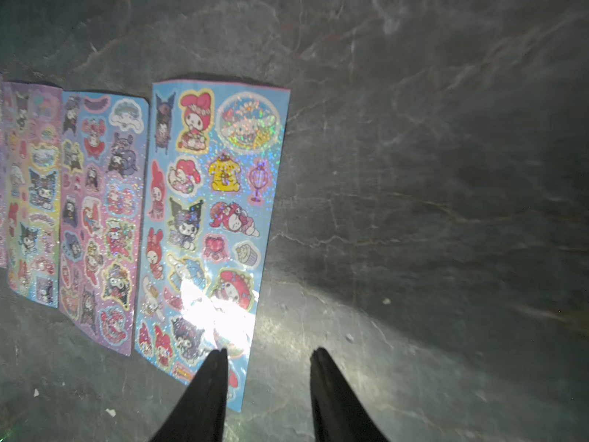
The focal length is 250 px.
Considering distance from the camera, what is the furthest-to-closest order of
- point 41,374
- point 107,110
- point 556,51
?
point 41,374 → point 107,110 → point 556,51

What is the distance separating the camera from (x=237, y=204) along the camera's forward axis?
12.8 centimetres

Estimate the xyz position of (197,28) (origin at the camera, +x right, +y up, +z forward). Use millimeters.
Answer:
(-53, 97, 127)

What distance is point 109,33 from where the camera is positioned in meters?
0.146

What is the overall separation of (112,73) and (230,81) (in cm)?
9.1

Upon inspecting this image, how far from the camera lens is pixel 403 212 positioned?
4.27 inches

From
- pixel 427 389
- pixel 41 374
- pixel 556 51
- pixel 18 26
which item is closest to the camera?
pixel 556 51

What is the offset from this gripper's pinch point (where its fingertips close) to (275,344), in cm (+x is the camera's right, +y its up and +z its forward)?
(-0.1, -1.1, 3.7)

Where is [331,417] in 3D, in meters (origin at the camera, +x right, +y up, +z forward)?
(0.010, -0.050, 0.069)

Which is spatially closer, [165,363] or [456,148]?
[456,148]

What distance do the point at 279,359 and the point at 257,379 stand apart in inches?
0.80

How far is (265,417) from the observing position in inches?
5.47

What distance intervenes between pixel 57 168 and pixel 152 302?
0.420ft

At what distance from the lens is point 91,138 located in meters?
0.158

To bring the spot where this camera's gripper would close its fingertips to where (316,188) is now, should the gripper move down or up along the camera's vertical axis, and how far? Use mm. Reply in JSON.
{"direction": "up", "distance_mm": 65}

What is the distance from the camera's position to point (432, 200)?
0.105 metres

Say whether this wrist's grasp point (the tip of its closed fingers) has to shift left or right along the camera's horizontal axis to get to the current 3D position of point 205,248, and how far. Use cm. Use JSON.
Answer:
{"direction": "left", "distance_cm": 4.2}

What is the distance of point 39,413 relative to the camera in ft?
0.726

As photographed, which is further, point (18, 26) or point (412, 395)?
point (18, 26)

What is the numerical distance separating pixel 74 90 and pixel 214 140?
0.423 feet

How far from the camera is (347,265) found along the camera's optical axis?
0.385 feet

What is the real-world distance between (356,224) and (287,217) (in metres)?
0.033

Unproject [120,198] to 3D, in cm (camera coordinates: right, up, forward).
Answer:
(-11.8, 1.4, 15.5)

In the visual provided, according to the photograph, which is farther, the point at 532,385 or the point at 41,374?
the point at 41,374

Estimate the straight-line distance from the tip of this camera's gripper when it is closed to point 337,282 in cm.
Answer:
4.5

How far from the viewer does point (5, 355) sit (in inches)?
9.19

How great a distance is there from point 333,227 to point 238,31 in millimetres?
102
